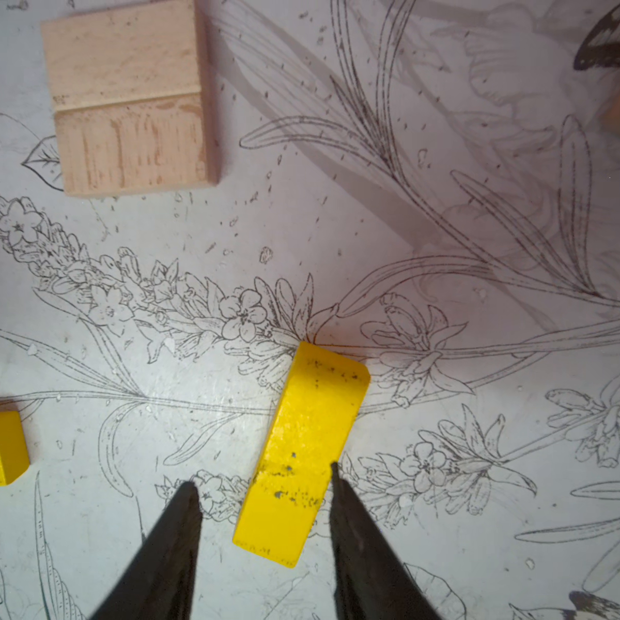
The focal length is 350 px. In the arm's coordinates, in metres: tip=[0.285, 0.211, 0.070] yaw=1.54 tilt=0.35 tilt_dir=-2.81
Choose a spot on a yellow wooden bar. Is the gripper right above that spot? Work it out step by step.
Yellow wooden bar: pixel (328, 380)
Going straight down, the gripper lands at: (282, 419)
Gap right in the picture: about 0.018 m
Gap up in the picture: about 0.017 m
Picture right, in the arm's axes = (cos(yaw), sin(yaw)) = (cos(1.54), sin(1.54)) = (0.031, 1.000)
Picture up, in the arm's axes = (-sin(yaw), cos(yaw)) = (-1.000, 0.031)
Move = gap right * picture right + gap up * picture up = 0.018 * (0.031, 1.000) + 0.017 * (-1.000, 0.031) = (-0.016, 0.019) m
Target = tip + move = (0.285, 0.211) + (-0.016, 0.019) = (0.269, 0.230) m
Length of the move = sqrt((-0.016)^2 + 0.019^2) = 0.025 m
Lined up (within 0.02 m)? 0.025 >= 0.02, so no
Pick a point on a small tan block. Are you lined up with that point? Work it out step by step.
Small tan block: pixel (128, 147)
Going straight down, the gripper lands at: (282, 419)
Gap right in the picture: about -0.059 m
Gap up in the picture: about 0.099 m
Picture right, in the arm's axes = (cos(yaw), sin(yaw)) = (cos(1.54), sin(1.54)) = (0.031, 1.000)
Picture up, in the arm's axes = (-sin(yaw), cos(yaw)) = (-1.000, 0.031)
Move = gap right * picture right + gap up * picture up = -0.059 * (0.031, 1.000) + 0.099 * (-1.000, 0.031) = (-0.101, -0.056) m
Target = tip + move = (0.285, 0.211) + (-0.101, -0.056) = (0.184, 0.155) m
Length of the move = sqrt((-0.101)^2 + (-0.056)^2) = 0.115 m
Lined up (within 0.02 m)? 0.115 >= 0.02, so no
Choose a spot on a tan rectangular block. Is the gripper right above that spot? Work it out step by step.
Tan rectangular block: pixel (128, 52)
Going straight down, the gripper lands at: (282, 419)
Gap right in the picture: about -0.057 m
Gap up in the picture: about 0.129 m
Picture right, in the arm's axes = (cos(yaw), sin(yaw)) = (cos(1.54), sin(1.54)) = (0.031, 1.000)
Picture up, in the arm's axes = (-sin(yaw), cos(yaw)) = (-1.000, 0.031)
Move = gap right * picture right + gap up * picture up = -0.057 * (0.031, 1.000) + 0.129 * (-1.000, 0.031) = (-0.131, -0.053) m
Target = tip + move = (0.285, 0.211) + (-0.131, -0.053) = (0.154, 0.158) m
Length of the move = sqrt((-0.131)^2 + (-0.053)^2) = 0.141 m
Lined up (within 0.02 m)? 0.141 >= 0.02, so no
